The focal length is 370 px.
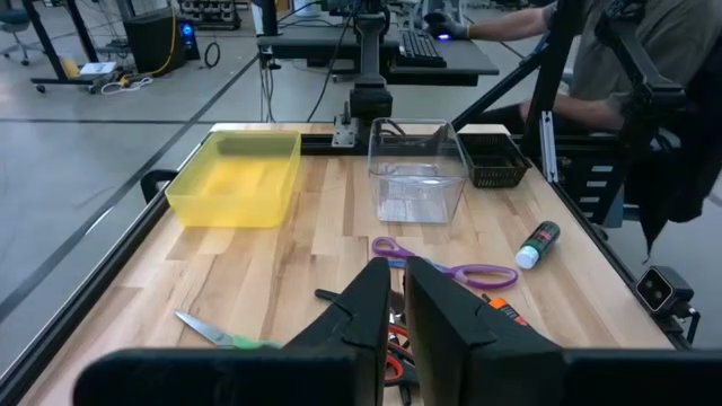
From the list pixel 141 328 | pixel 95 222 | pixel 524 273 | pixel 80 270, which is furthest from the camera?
pixel 95 222

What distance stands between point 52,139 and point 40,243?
4.758 feet

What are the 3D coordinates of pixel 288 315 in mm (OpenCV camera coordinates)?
(-96, 138, 463)

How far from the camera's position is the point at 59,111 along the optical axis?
3323 millimetres

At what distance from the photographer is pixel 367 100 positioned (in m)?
0.747

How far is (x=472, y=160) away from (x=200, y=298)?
1.861ft

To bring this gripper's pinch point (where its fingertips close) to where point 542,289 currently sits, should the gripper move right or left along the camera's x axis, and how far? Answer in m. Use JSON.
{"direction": "right", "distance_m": 0.234}

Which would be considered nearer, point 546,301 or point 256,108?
point 546,301

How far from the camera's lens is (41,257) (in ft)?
5.839

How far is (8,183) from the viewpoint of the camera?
91.65 inches

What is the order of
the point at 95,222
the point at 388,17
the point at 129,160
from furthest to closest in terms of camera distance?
the point at 129,160 > the point at 95,222 > the point at 388,17

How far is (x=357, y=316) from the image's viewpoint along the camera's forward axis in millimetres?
69

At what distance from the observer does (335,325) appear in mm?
66

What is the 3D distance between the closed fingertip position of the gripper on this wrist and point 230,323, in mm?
406

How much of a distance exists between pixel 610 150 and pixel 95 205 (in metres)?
2.526

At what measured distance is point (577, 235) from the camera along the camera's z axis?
592 millimetres

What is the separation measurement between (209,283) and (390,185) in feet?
0.992

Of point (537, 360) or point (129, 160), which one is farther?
point (129, 160)

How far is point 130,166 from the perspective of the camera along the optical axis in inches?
99.35

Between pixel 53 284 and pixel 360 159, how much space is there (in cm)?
168.7

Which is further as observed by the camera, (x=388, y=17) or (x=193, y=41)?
(x=193, y=41)

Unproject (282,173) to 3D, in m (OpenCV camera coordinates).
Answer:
(-0.167, -0.068, 0.749)

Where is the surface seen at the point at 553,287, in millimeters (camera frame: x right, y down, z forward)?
(262, 112, 503)

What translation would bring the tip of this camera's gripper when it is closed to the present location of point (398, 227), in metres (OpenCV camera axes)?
(0.048, 0.016, 0.503)

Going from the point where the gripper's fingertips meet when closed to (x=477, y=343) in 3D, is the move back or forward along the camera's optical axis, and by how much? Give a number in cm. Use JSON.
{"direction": "back", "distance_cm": 5.0}

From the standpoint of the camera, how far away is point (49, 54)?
3646mm

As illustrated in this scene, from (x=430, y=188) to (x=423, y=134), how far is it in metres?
0.267
